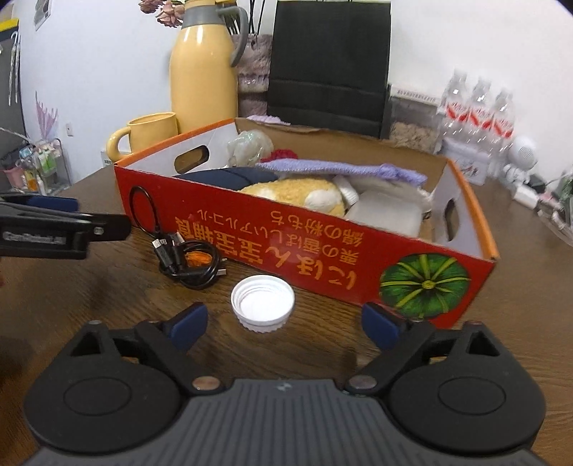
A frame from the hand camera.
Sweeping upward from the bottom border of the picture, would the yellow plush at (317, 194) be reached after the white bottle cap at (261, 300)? yes
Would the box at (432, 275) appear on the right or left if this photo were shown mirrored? left
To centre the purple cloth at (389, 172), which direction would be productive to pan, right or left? right
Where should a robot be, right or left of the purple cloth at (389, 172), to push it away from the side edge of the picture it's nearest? right
